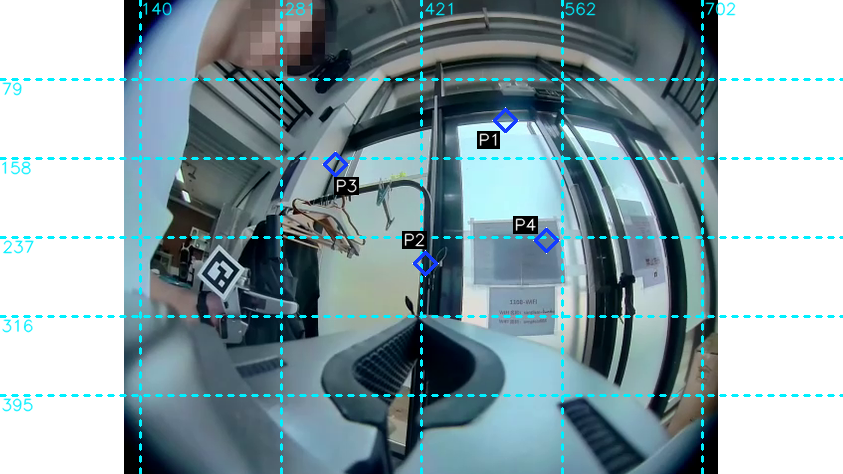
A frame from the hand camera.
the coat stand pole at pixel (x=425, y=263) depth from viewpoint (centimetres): 38.9
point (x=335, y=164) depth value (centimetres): 114.1
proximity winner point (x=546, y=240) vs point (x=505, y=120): point (x=546, y=240)
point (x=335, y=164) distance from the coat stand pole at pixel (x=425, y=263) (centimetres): 128.2
